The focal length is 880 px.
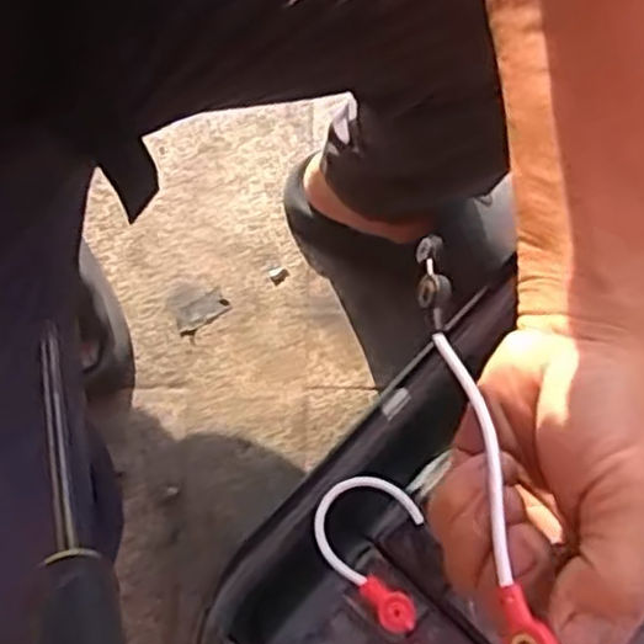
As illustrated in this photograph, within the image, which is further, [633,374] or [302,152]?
[302,152]

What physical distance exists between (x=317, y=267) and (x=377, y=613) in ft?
1.390

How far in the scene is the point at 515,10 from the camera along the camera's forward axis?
0.316 m

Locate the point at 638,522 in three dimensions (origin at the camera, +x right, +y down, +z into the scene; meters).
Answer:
(0.095, 0.060, 0.265)

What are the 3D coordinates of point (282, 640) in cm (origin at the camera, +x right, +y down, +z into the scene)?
(-1.9, 15.3, 42.2)

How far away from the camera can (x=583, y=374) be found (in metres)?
0.288

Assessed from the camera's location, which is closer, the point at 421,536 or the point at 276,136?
the point at 421,536

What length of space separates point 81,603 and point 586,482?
30.3 cm

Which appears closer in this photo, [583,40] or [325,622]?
[583,40]

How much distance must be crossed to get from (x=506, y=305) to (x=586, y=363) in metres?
0.159

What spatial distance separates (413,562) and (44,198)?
29.0 cm

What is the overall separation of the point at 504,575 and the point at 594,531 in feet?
0.108

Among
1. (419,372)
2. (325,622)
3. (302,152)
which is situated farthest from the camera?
(302,152)

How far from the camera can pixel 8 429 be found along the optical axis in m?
0.470

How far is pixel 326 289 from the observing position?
2.575 ft

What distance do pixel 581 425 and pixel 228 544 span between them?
1.632 feet

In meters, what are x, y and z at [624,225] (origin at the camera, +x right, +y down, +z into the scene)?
(0.104, -0.033, 0.300)

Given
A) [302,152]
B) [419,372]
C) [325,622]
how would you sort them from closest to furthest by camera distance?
1. [325,622]
2. [419,372]
3. [302,152]

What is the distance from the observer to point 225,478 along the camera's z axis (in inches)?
29.18

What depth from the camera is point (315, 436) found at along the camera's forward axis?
2.459 feet

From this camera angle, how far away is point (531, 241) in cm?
32.2

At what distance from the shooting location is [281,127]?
2.744 ft

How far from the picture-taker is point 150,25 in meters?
0.472
